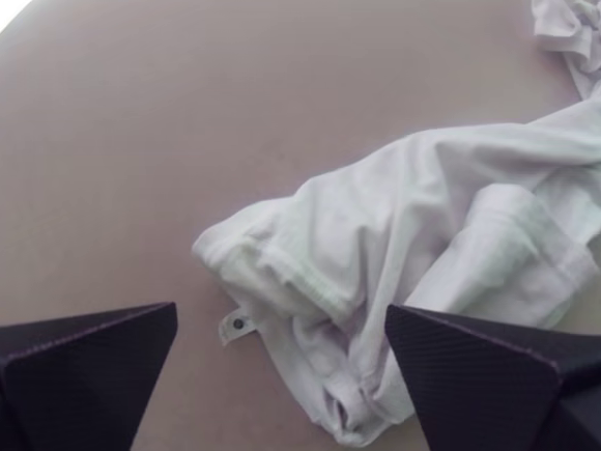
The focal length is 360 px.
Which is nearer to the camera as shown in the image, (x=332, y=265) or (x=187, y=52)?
(x=332, y=265)

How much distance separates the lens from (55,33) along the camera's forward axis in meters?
0.232

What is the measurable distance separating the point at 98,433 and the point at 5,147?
285mm

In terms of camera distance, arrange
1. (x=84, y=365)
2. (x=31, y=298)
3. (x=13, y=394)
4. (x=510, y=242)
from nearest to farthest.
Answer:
(x=13, y=394), (x=84, y=365), (x=510, y=242), (x=31, y=298)

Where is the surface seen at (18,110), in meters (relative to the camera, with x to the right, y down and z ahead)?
(-0.241, -0.100, 0.225)

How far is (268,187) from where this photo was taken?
222 millimetres

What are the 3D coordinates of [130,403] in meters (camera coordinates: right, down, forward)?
(-0.043, 0.046, 0.075)

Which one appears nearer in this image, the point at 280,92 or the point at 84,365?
the point at 84,365

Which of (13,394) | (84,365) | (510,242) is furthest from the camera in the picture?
(510,242)

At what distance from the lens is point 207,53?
23.0 centimetres

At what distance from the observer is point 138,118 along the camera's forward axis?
0.738ft

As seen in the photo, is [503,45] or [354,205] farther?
[503,45]

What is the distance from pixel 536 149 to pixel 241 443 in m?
0.264

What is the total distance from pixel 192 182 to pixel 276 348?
0.117m

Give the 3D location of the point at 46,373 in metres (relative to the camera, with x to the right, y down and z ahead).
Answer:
(-0.043, 0.026, 0.046)

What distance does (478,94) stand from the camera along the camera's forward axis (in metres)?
0.232

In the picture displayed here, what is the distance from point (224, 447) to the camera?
8.07 inches

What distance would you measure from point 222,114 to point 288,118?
4.4 cm

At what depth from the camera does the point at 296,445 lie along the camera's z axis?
207mm

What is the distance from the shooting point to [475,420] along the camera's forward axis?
0.061 meters

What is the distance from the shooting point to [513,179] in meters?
0.185

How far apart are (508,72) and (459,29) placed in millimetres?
52

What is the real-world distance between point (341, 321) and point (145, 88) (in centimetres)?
20.5
